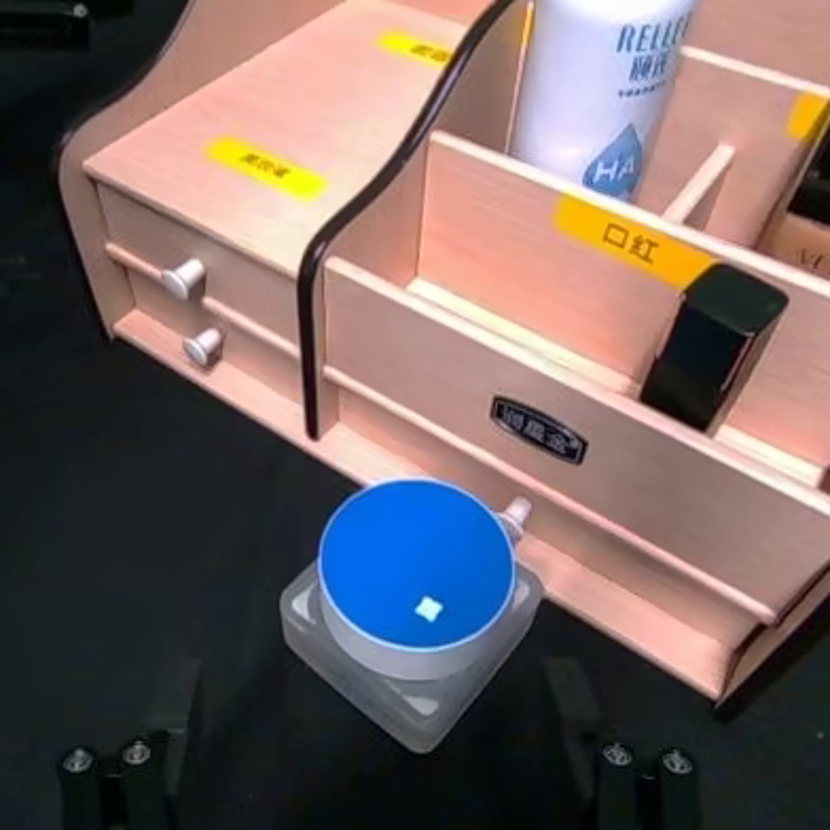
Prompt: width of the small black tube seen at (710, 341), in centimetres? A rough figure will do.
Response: Somewhere near 2 cm.

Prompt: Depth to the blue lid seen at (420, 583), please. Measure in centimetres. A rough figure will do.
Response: 23 cm.

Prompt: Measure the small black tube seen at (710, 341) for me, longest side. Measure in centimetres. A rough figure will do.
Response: About 4 cm, I think.

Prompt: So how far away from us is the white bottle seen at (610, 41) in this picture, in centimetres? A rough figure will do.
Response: Roughly 22 cm from the viewpoint.

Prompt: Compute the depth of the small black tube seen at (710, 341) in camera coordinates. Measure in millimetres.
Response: The small black tube seen at (710, 341) sits about 195 mm away.

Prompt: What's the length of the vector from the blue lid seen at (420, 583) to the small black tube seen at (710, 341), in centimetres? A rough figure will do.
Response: My estimate is 10 cm.

